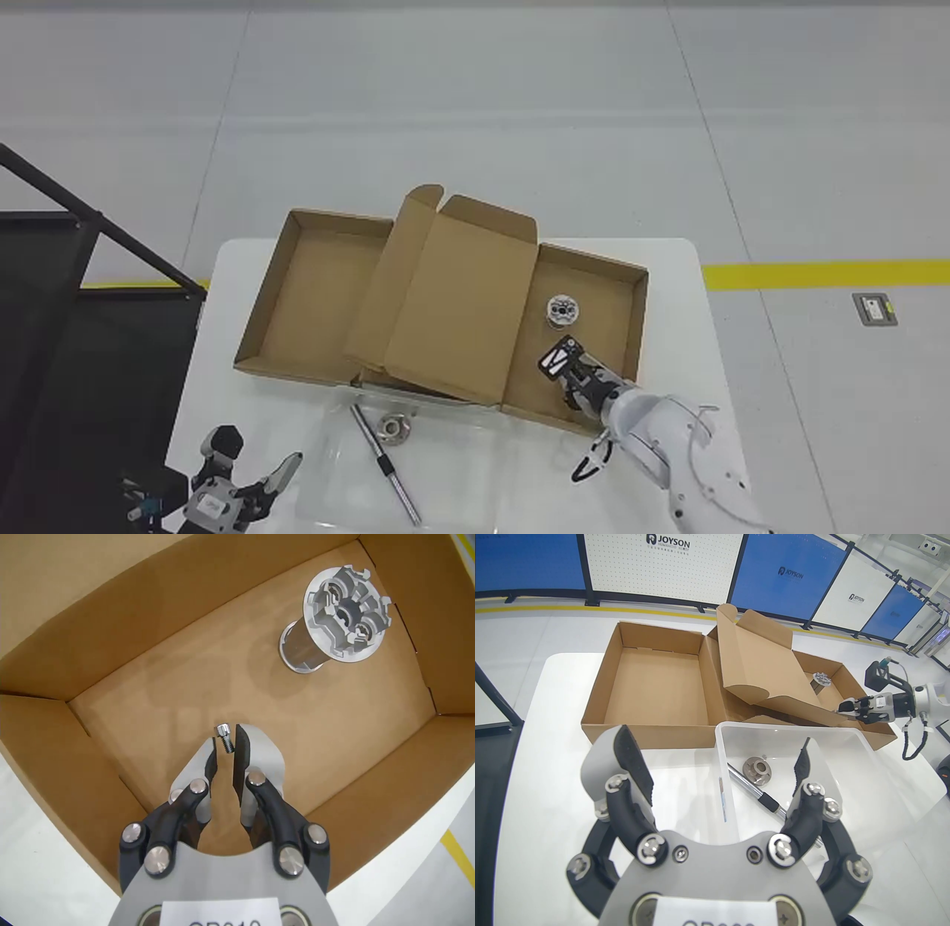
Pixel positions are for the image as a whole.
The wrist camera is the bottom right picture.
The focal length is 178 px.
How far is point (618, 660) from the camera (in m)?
0.44
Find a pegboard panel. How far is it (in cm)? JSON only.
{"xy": [660, 568], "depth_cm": 157.1}
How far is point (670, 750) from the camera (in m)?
0.35
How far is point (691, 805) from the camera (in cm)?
29.9
